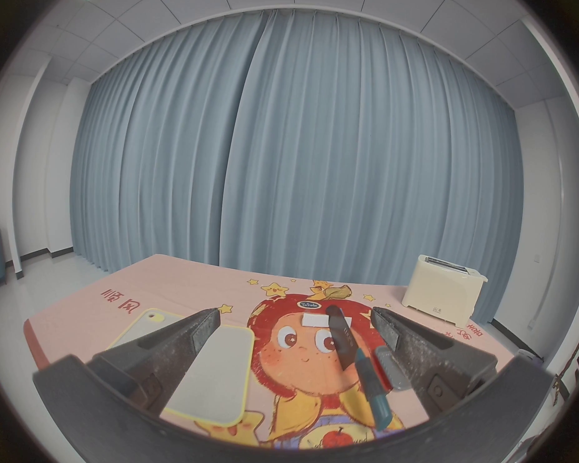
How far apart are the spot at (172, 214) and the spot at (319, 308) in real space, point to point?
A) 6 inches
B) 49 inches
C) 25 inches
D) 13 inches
B)
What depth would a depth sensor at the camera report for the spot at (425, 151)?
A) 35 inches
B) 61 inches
A)
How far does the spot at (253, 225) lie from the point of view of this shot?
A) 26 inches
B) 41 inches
B)
